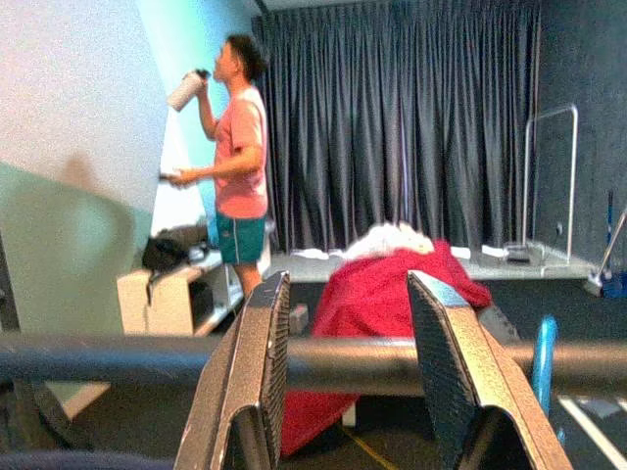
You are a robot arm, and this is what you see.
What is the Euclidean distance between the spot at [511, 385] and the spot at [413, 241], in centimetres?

138.2

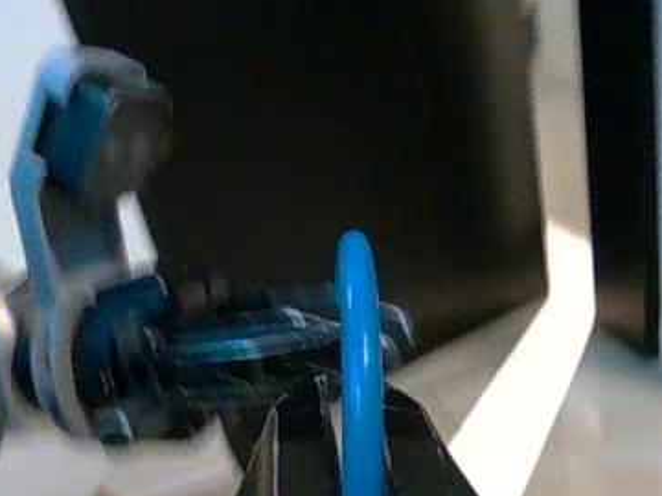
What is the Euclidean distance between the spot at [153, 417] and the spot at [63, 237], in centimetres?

6.9

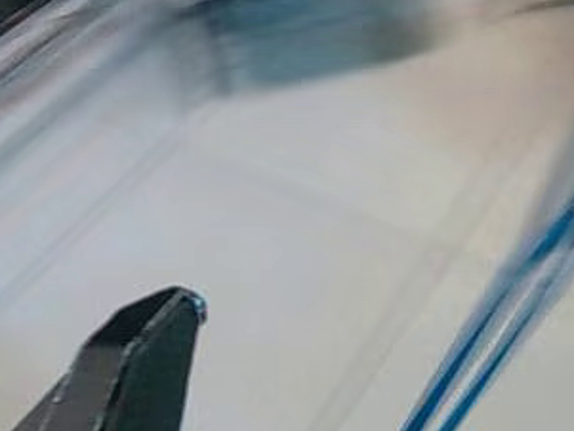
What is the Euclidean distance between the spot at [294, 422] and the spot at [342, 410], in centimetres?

5.9

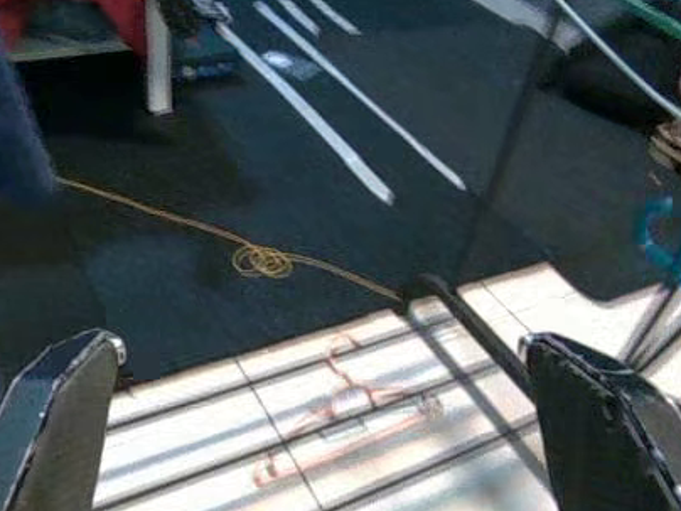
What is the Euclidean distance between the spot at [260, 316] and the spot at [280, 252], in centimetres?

16.7

